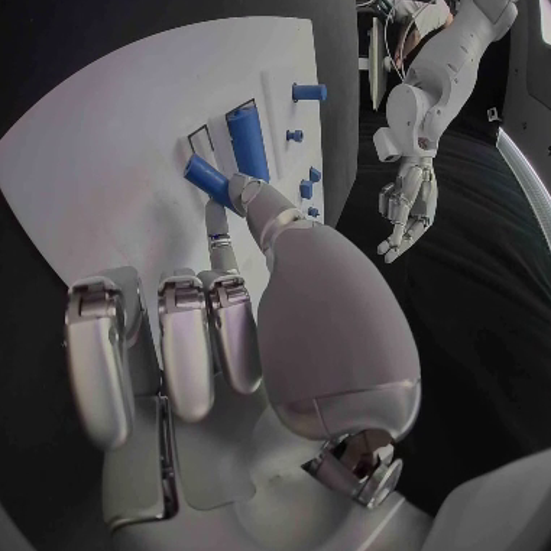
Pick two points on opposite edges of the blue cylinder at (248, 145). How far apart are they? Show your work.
True size ≈ 2.7 cm
Edge pixels: (232, 149), (262, 143)
Size in the image = √((262 - 232)² + (149 - 143)²) = 31 px
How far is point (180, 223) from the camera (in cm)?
15.6
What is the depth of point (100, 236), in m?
0.102
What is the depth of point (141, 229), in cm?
12.7
